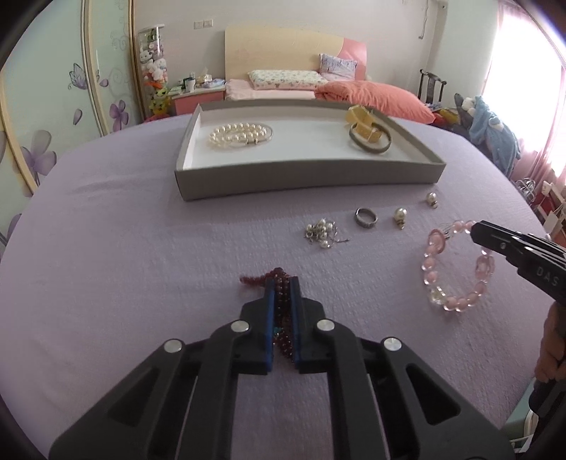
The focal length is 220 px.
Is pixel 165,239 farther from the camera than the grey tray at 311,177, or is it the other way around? grey tray at 311,177
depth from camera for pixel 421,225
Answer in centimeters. 19.5
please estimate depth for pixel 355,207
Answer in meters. 0.202
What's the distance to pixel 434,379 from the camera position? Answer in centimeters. 4.0
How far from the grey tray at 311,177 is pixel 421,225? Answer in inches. 5.0
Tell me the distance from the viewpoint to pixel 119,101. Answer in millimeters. 1114
